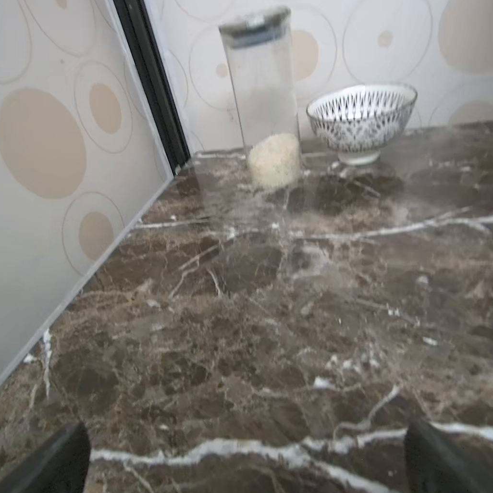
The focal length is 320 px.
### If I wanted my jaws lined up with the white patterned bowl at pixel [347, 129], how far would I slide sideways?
10.2 centimeters to the right, more or less.

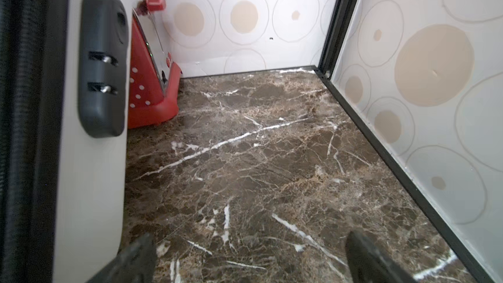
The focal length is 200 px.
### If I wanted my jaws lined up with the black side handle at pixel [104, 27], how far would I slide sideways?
8.2 centimeters to the left, more or less.

